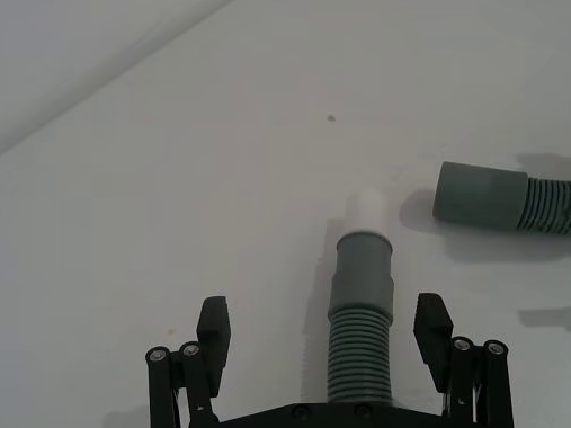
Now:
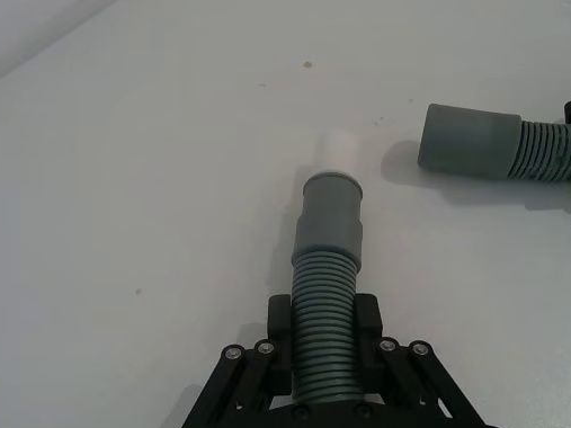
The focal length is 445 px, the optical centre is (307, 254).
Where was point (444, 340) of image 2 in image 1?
hidden
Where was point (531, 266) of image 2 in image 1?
[538, 320]
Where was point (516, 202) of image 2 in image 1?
[526, 255]
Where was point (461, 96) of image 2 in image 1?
[477, 149]
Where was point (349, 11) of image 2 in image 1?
[374, 62]
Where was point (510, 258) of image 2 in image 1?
[519, 311]
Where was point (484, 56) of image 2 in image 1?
[501, 110]
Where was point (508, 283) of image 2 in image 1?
[516, 335]
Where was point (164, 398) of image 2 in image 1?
out of view
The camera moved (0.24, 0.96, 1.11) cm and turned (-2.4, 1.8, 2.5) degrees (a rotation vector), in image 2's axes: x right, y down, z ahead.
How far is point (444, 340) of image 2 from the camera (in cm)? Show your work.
In image 1: hidden, so can't triangulate
Depth by eye ≈ 13.8 cm
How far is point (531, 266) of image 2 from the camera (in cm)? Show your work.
In image 1: (538, 320)
Lens distortion: small
With the camera's turn undone = (538, 320) rotated by (2.4, -1.8, -2.5) degrees = (522, 291)
Parallax in y = 291 - 266 = 25 px
Pixels from centre = 291 - 254 = 37 px
Depth = (focal length * move down - pixels from centre * move ahead) / parallax = (445 * 0.96 - 37 * 1.11) / 25 = (427.2 - 41.07) / 25 = 386.13 / 25 = 15.4 cm
